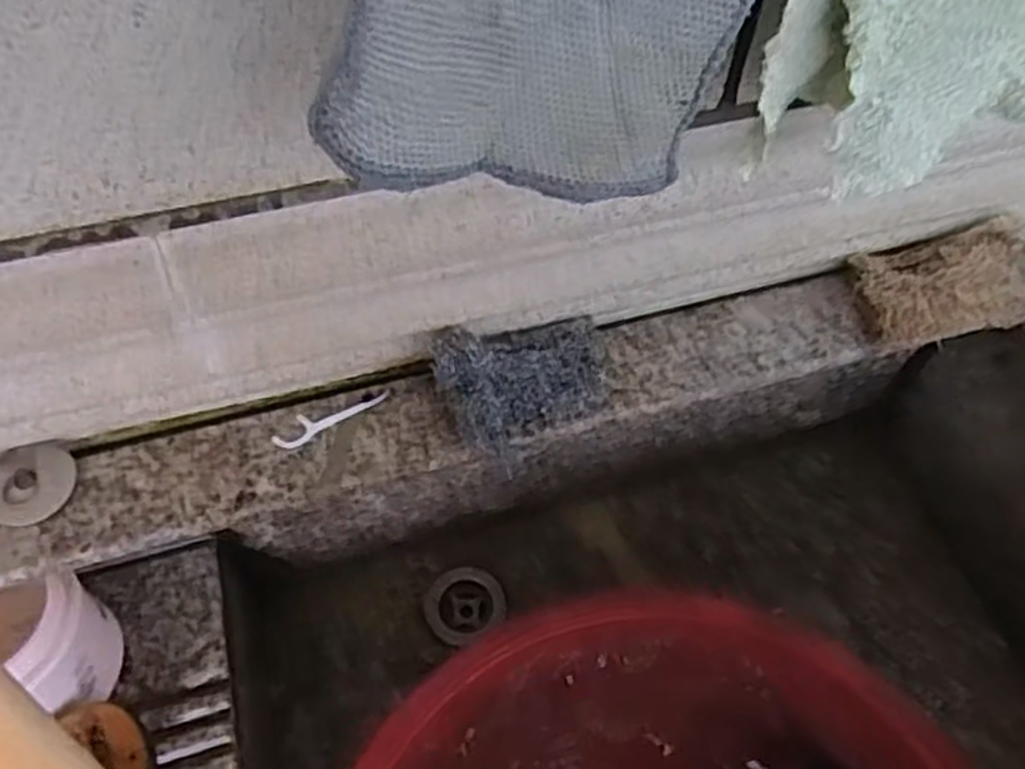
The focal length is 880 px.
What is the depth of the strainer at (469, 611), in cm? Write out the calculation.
Edges: (428, 625), (498, 581)
Actual span ≈ 6.2 cm
Apparent span = √((498 - 428)² + (625 - 581)²) = 83 px
Distance from the camera = focal length · actual span / apparent span = 880 · 6.2 / 83 = 65.7 cm
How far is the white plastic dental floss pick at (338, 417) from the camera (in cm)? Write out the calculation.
Edges: (279, 448), (388, 389)
Actual span ≈ 7.0 cm
Apparent span = √((388 - 279)² + (448 - 389)²) = 124 px
Distance from the camera = focal length · actual span / apparent span = 880 · 7.0 / 124 = 49.7 cm
